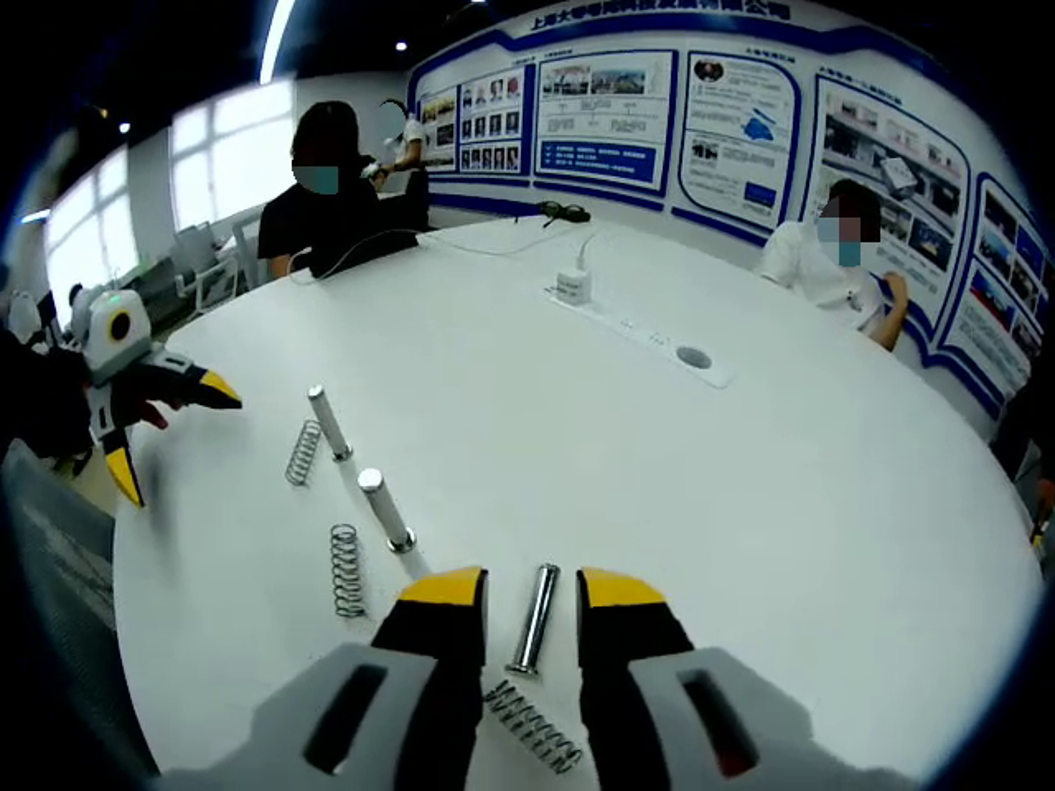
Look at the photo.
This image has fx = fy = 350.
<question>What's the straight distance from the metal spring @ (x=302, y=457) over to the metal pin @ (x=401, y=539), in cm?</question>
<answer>11.5</answer>
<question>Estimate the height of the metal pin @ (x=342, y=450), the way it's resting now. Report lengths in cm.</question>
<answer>5.7</answer>
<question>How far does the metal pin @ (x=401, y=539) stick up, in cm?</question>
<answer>5.8</answer>
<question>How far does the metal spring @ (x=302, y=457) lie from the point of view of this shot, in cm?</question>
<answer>21.1</answer>
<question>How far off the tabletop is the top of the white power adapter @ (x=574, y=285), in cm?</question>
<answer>4.2</answer>
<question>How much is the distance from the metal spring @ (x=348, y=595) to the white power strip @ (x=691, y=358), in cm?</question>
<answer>35.7</answer>
